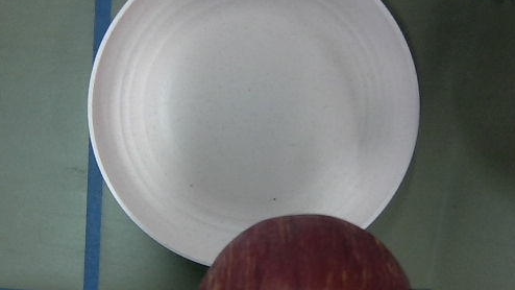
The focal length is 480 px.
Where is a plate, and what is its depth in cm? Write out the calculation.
Location: (254, 85)
Edge pixels: (90, 134), (411, 58)
Size in pixels = √((411 − 90)² + (134 − 58)²) = 330 px
Actual size ≈ 19.9 cm
Depth = focal length × actual size ÷ size in pixels = 480 × 19.9 ÷ 330 = 28.9 cm
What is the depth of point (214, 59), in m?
0.31
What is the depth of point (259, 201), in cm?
32.7
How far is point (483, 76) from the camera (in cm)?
31.8
